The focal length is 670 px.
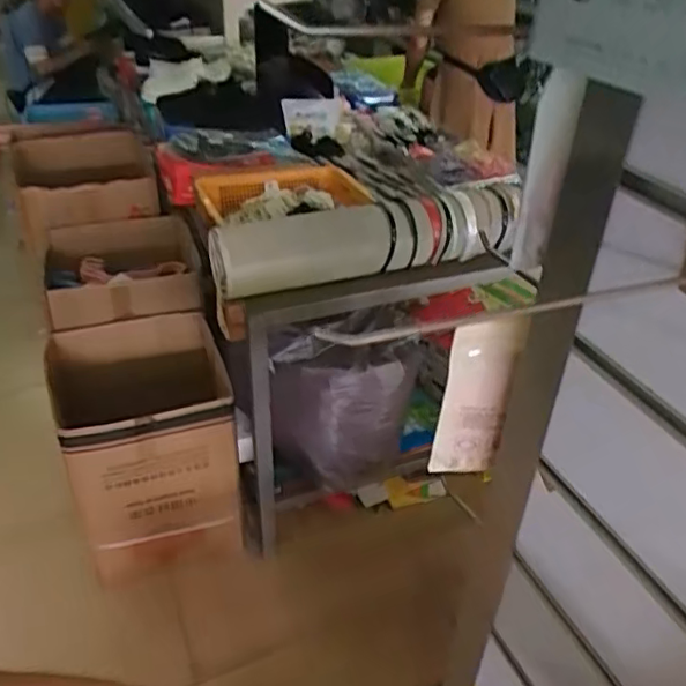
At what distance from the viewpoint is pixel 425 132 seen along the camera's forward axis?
2295mm

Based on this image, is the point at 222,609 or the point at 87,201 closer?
the point at 222,609

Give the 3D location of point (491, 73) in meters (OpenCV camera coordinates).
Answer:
(0.516, -0.937, 2.325)

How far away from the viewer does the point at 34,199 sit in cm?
204.1

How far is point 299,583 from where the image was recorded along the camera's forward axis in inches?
70.57

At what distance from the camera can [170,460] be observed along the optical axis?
4.958 feet

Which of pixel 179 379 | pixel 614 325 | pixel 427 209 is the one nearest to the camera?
pixel 614 325

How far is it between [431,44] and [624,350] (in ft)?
8.380

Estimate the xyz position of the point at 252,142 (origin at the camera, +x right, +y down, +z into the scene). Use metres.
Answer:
(-0.265, -0.587, 1.959)

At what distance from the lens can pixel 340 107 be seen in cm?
246.2

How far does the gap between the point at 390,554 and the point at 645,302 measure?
146.9cm

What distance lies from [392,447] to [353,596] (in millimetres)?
399

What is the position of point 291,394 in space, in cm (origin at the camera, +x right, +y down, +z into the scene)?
(-12.9, 12.9, 167.4)

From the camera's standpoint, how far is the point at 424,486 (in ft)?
6.331

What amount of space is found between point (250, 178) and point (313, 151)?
0.445m

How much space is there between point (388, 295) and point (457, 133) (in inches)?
49.35

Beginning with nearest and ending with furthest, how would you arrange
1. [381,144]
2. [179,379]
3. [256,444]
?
[256,444] < [179,379] < [381,144]

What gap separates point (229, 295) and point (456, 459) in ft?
3.005

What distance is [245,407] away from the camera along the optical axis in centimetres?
181.5

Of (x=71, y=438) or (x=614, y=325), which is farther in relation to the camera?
(x=71, y=438)

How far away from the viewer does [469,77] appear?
7.600 ft

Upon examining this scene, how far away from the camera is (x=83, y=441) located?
1429 mm
